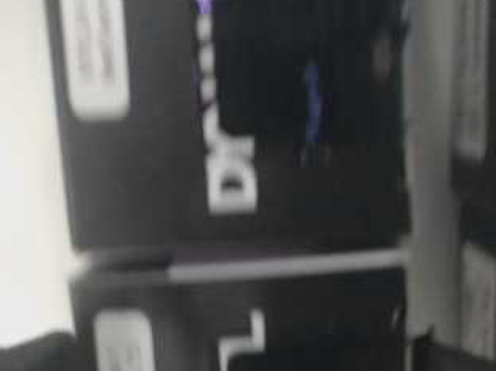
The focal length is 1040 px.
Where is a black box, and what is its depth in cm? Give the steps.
Pixel: (229, 66)
Edges: (56, 97), (400, 89)
Apparent size = sqrt((400 - 56)**2 + (97 - 89)**2) = 344 px
Real size ~ 4.8 cm
Distance = focal length * real size / apparent size = 1040 * 4.8 / 344 = 14.5 cm
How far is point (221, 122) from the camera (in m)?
0.145
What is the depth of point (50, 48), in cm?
14.3
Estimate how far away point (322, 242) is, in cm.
14.8
